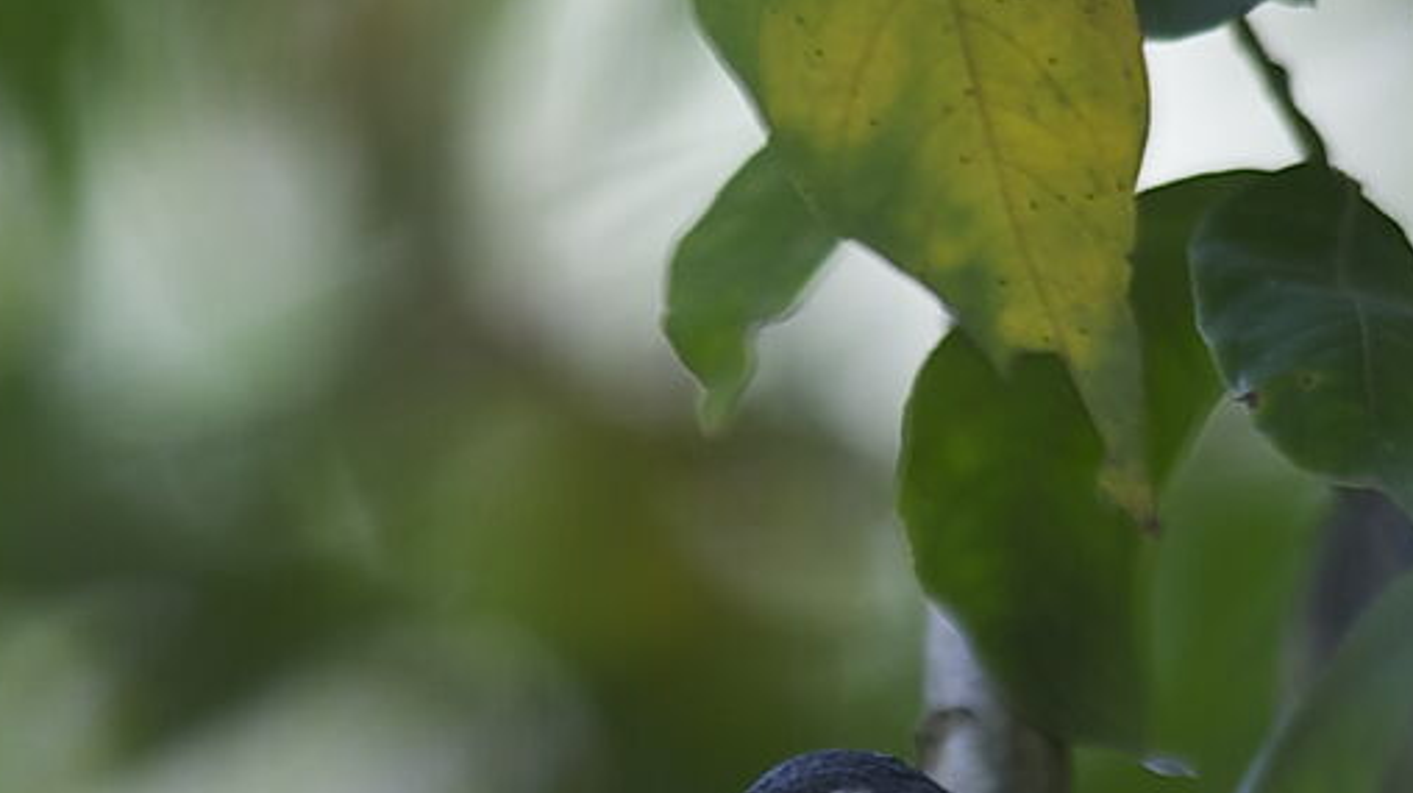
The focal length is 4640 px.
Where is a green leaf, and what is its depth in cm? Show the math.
Location: (1024, 538)
Endpoints: (947, 335), (1105, 741)
Apparent size = √((1105 − 947)² + (741 − 335)²) = 436 px
Physical size ≈ 5.1 cm
Distance = focal length × physical size ÷ apparent size = 4640 × 5.1 ÷ 436 = 54.3 cm
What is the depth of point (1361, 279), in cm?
48.7
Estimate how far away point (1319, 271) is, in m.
0.486
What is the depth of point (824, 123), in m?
0.408
